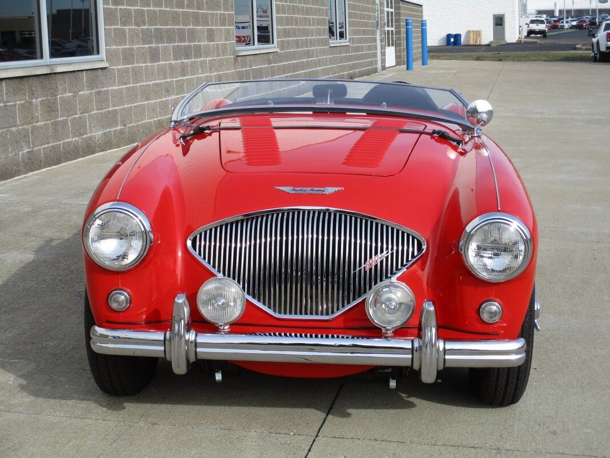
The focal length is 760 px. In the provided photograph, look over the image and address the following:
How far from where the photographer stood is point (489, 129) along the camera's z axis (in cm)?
1147

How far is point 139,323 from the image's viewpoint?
283cm

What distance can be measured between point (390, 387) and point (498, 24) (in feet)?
195

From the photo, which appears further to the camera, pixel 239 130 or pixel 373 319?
pixel 239 130

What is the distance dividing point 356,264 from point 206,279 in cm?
55

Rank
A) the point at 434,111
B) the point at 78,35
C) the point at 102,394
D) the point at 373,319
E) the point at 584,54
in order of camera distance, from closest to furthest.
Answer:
the point at 373,319 < the point at 102,394 < the point at 434,111 < the point at 78,35 < the point at 584,54

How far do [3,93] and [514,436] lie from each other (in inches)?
245

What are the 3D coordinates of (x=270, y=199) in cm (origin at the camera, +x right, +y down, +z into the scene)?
(-13, -11, 287)

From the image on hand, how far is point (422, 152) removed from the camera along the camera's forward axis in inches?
129

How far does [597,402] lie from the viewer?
3.09m

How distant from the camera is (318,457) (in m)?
2.68

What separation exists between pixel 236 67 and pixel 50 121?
5181 mm

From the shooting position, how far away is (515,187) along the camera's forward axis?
9.78 ft

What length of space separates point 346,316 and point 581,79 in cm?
1934

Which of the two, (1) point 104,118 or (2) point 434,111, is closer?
(2) point 434,111

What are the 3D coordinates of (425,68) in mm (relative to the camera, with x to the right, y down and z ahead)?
(4205, -5570, 26562)

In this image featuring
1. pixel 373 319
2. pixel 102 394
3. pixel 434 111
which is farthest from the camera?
pixel 434 111

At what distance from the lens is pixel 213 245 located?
2.84 metres

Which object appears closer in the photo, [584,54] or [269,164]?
[269,164]

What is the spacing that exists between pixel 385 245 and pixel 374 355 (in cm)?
41

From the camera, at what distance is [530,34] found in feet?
229

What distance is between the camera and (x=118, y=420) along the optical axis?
2.94m

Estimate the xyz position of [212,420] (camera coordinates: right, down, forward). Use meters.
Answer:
(-0.36, 0.74, 2.94)
